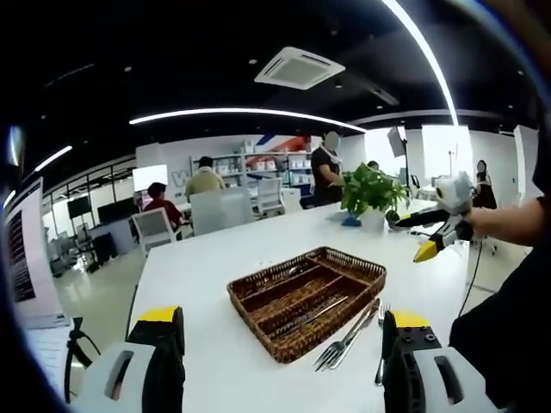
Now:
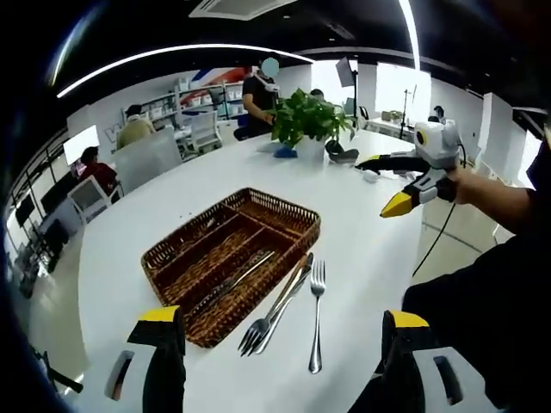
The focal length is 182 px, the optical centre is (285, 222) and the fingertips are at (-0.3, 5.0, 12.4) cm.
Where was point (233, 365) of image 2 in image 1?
[311, 376]
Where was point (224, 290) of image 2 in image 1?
[305, 320]
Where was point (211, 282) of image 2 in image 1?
[295, 313]
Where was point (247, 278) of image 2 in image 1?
[326, 312]
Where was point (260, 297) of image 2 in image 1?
[337, 326]
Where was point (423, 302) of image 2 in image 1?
[461, 335]
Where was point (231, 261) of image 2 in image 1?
[313, 299]
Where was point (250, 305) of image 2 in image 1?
[328, 331]
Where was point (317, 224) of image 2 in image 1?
[384, 275]
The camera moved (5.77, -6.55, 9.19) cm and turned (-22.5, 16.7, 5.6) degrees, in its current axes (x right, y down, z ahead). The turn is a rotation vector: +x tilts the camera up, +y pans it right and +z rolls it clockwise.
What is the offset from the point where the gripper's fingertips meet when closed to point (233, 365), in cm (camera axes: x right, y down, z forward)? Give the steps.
Same point in image 1: (311, 376)
Lens distortion: large, but it mostly cancels out here
With the camera's turn undone = (311, 376) rotated by (22.5, -16.7, -5.6) degrees = (266, 279)
Disparity in y = 279 - 365 = -86 px
Pixels from centre = 279 - 222 = 57 px
Depth = (focal length · move down - pixels from centre · move ahead) / disparity = (182 · (-6.55) - 57 · 9.19) / (-86) = (-1192.1 - 523.83) / (-86) = -1715.93 / (-86) = 20.0 cm
Right of the camera ≈ -7.6 cm
Down from the camera ≈ 21.0 cm
From the fingertips = (right, down, depth) - fingertips = (-7.6, 21.0, 20.0) - (-0.3, 5.0, 12.4) = (-7.3, 16.0, 7.6) cm
Between the fingers? no
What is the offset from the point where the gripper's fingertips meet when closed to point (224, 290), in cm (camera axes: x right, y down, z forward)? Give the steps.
Same point in image 1: (305, 320)
Lens distortion: too large to triangulate
Depth by eye ≈ 30.2 cm
Right of the camera ≈ -11.2 cm
Down from the camera ≈ 12.3 cm
From the fingertips = (right, down, depth) - fingertips = (-11.2, 12.3, 30.2) - (-0.3, 5.0, 12.4) = (-10.9, 7.3, 17.8) cm
Between the fingers? no
